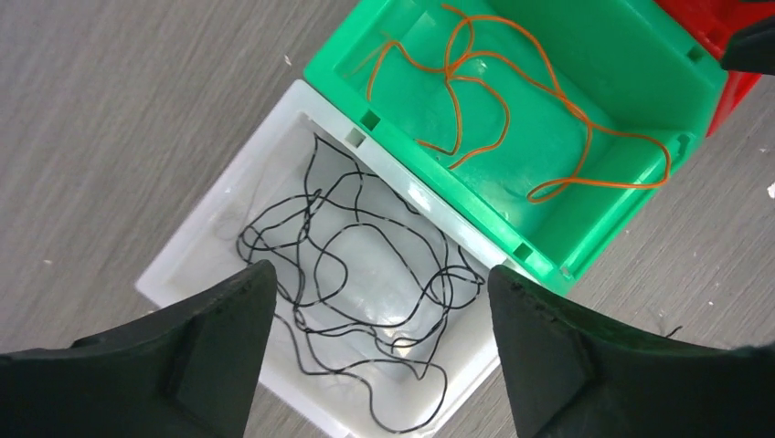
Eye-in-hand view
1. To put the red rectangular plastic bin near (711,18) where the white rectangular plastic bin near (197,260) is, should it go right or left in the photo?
left
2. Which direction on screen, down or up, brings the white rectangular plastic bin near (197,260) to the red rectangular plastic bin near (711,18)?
up
